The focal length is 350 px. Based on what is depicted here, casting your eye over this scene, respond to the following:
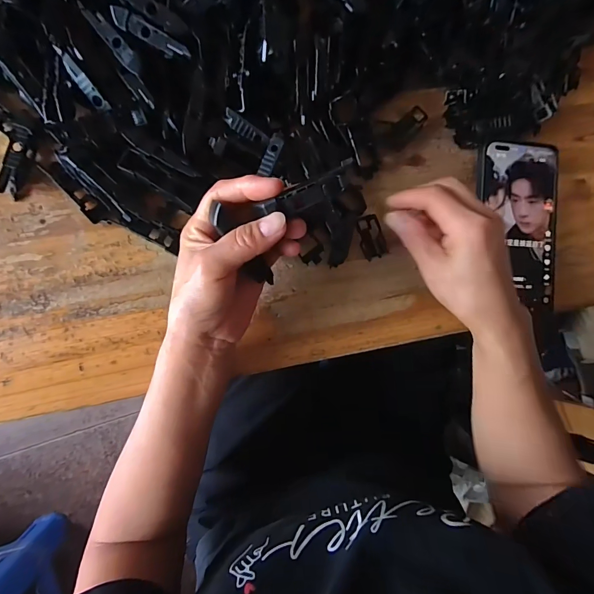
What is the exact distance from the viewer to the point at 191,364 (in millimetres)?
240

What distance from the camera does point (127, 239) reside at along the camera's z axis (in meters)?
0.290

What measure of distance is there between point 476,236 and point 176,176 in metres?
0.226

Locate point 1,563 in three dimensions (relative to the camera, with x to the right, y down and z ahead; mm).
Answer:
(-652, 588, 726)

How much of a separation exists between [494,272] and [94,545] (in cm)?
37.4

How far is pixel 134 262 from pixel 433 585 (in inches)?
11.98

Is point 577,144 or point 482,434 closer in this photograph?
point 482,434

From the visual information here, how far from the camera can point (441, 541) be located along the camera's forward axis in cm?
21.6

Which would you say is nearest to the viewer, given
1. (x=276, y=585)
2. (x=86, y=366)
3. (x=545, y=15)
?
(x=276, y=585)

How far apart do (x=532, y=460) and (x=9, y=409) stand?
1.425ft

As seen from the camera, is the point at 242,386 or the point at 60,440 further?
the point at 60,440

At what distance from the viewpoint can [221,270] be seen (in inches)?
8.41

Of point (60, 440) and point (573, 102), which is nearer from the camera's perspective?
point (573, 102)

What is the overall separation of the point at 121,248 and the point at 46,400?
5.33 inches

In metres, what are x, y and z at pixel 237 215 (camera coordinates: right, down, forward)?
(-0.042, -0.057, 0.247)

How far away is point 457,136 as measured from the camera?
0.348m

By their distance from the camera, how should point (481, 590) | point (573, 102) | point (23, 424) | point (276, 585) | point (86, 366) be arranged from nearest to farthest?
point (481, 590)
point (276, 585)
point (86, 366)
point (573, 102)
point (23, 424)

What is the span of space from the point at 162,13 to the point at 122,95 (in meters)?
0.066

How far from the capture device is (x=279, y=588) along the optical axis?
0.213m

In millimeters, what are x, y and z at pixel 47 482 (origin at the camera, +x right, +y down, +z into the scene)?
(-664, 493, 890)

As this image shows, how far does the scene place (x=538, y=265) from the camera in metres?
0.338

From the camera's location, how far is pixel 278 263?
0.313m

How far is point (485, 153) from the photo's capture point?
33.4 centimetres
